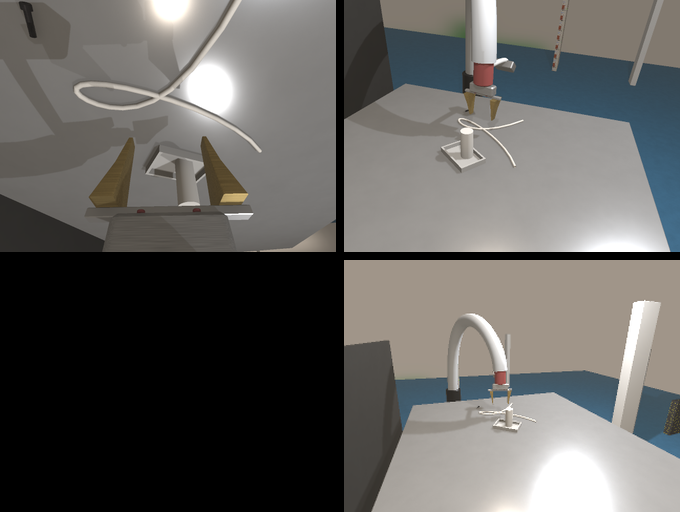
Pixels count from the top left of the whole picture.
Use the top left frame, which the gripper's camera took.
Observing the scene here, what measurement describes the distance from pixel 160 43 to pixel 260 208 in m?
0.498

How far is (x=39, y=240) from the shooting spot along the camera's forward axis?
1.491ft

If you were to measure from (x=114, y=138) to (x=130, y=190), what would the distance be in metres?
0.161

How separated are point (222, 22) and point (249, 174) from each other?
28.1 cm

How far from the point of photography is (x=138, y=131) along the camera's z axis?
221 mm

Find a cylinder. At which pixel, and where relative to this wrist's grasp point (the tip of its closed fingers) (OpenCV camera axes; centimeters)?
(185,183), offset (2.6, 6.6, 7.1)

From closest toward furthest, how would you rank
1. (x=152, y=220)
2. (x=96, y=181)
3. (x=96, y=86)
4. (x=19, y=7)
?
1. (x=152, y=220)
2. (x=19, y=7)
3. (x=96, y=86)
4. (x=96, y=181)

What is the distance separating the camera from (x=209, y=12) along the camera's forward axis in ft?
0.426

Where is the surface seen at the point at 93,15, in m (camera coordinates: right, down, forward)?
(-0.061, -0.090, 0.129)

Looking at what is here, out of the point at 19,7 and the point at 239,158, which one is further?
the point at 239,158

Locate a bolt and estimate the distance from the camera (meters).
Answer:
[28,17], 0.124 meters

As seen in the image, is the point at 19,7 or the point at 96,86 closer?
the point at 19,7

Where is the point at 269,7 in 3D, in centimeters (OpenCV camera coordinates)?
(8.3, -9.7, 12.9)

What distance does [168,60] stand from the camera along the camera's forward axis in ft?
0.509

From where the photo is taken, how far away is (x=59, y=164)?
0.877ft

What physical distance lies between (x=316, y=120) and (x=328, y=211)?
46.0 centimetres

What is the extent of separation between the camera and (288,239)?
0.721 metres

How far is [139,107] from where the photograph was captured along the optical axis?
186 mm

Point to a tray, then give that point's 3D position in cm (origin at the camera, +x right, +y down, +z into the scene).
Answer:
(168, 163), at (0.1, 6.3, 27.0)

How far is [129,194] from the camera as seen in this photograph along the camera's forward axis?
353mm
